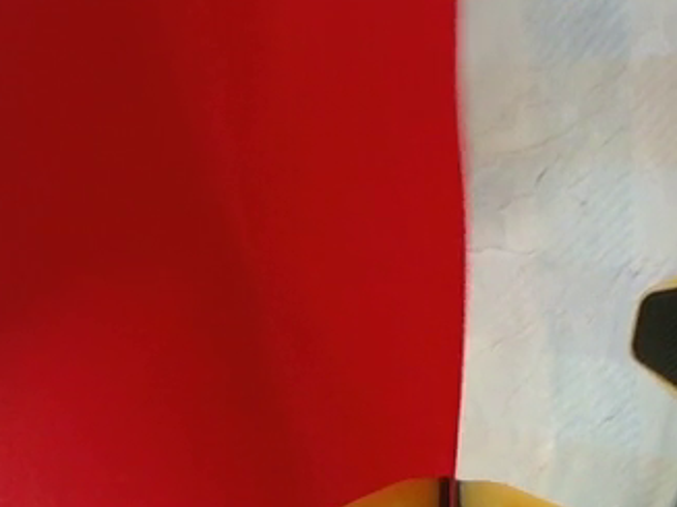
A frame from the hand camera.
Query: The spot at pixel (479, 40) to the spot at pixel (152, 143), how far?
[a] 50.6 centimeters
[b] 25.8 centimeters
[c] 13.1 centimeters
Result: c
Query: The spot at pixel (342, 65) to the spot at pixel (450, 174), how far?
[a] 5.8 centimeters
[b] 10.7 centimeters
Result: a
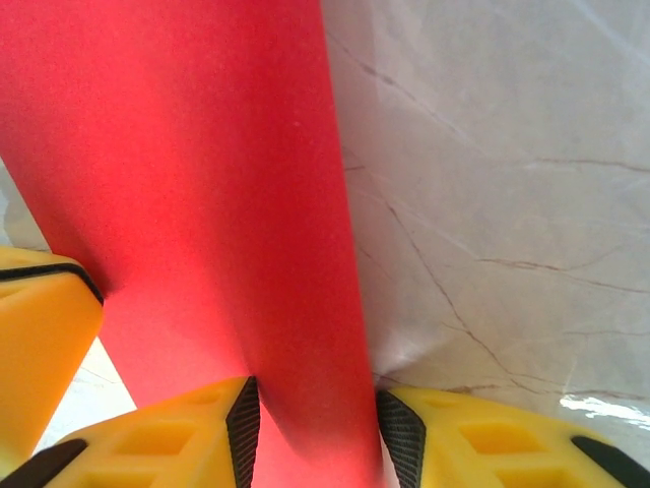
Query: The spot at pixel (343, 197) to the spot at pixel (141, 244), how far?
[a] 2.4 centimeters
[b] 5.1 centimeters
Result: b
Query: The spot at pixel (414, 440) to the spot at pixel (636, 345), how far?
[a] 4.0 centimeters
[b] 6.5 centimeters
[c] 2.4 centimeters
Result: a
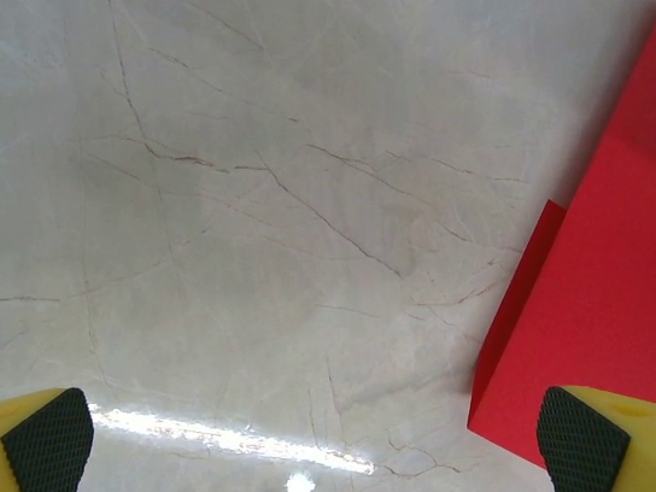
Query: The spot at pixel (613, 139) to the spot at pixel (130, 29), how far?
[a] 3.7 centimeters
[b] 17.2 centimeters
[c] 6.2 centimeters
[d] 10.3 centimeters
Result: b
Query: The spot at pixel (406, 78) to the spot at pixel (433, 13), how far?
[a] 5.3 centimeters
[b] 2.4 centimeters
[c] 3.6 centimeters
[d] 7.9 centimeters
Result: b
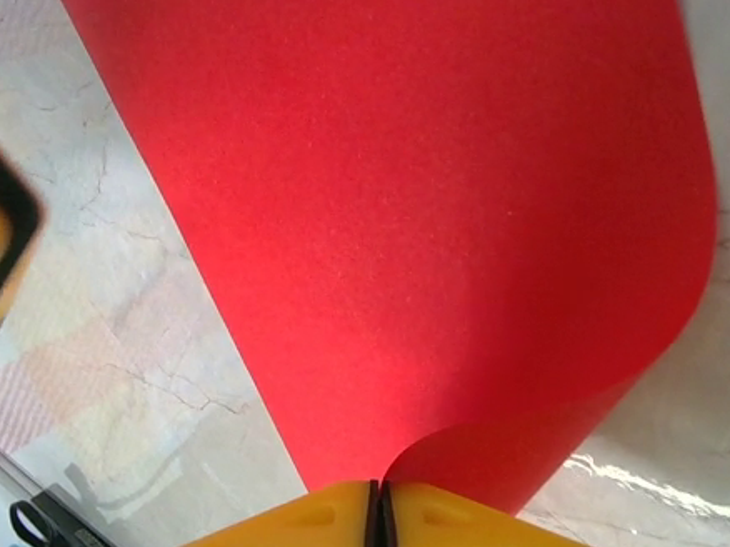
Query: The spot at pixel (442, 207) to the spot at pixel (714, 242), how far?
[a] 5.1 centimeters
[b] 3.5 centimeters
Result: b
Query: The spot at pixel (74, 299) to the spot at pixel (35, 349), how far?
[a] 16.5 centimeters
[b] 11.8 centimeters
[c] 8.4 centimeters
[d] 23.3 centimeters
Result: c
